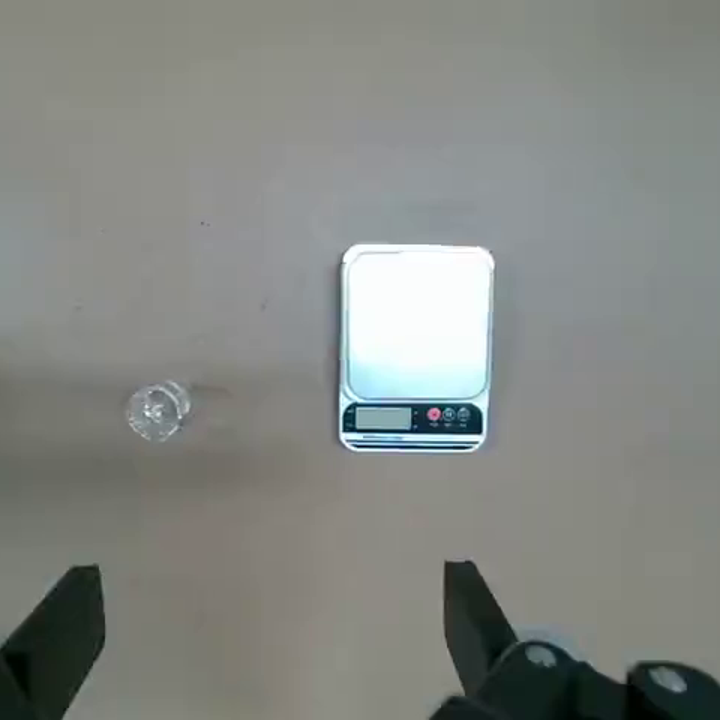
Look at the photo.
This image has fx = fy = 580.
I'm the arm. In my wrist camera, how far is the electronic scale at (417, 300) above or below where I'm pointing?
=> Around 0.067m up, I think.
From the tips of the fingers, how far forward along the approach axis is the electronic scale?
=> The electronic scale is 0.403m ahead.
How far laterally do the gripper fingers have to travel to be aligned with the electronic scale?
=> I'd say 0.108m to the right.
